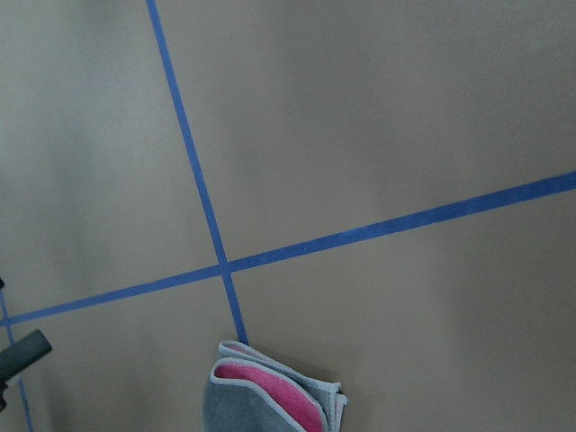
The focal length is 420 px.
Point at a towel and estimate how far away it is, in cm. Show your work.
Pixel: (255, 393)
Endpoints: (206, 386), (339, 386)
Apparent span = 339 − 206 = 133 px
Physical span ≈ 11.1 cm
Depth = focal length × physical span ÷ apparent span = 420 × 11.1 ÷ 133 = 35.1 cm
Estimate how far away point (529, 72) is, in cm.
24.7
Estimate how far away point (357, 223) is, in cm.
30.6
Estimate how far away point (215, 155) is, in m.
0.367
